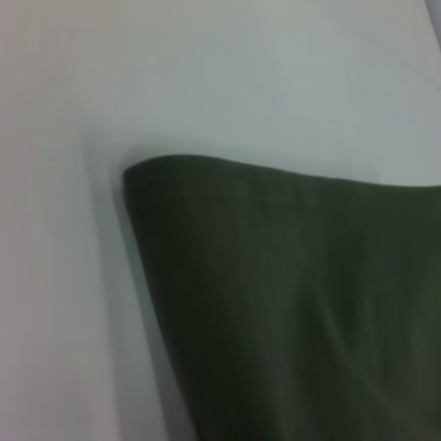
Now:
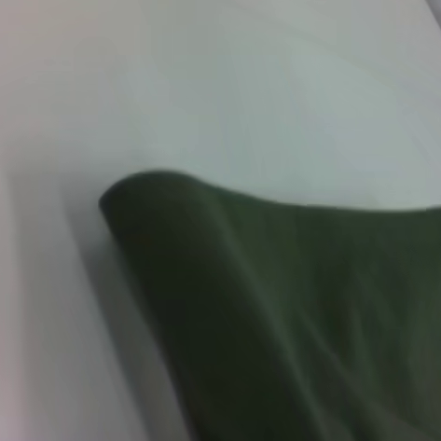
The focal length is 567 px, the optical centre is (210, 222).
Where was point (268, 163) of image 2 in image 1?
[193, 101]
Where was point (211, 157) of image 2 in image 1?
[112, 81]
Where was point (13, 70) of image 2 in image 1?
out of view
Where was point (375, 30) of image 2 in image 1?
out of view
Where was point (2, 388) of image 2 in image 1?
out of view
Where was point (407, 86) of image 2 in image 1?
[376, 38]
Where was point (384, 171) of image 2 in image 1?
[335, 130]
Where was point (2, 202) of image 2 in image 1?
out of view
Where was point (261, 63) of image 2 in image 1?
out of view
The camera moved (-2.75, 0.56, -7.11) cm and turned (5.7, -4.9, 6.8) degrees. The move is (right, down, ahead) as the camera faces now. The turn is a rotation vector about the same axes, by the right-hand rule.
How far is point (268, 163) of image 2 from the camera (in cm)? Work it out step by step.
Same point in image 1: (193, 101)
Lens distortion: small
Corrected for the turn = (193, 101) rotated by (-5.7, 4.9, -6.8) degrees = (231, 159)
Disparity in x = 231 - 268 = -37 px
Pixels from centre = 231 - 210 = 21 px
Depth = (focal length * move right - pixels from centre * move ahead) / disparity = (567 * (-2.75) - 21 * (-7.11)) / (-37) = (-1559.25 - (-149.31)) / (-37) = -1409.94 / (-37) = 38.1 cm
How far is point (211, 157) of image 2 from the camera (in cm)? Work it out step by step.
Same point in image 1: (112, 81)
Lens distortion: small
Corrected for the turn = (112, 81) rotated by (-5.7, 4.9, -6.8) degrees = (150, 150)
Disparity in x = 150 - 211 = -61 px
Pixels from centre = 150 - 210 = -60 px
Depth = (focal length * move right - pixels from centre * move ahead) / disparity = (567 * (-2.75) - (-60) * (-7.11)) / (-61) = (-1559.25 - 426.6) / (-61) = -1985.85 / (-61) = 32.6 cm
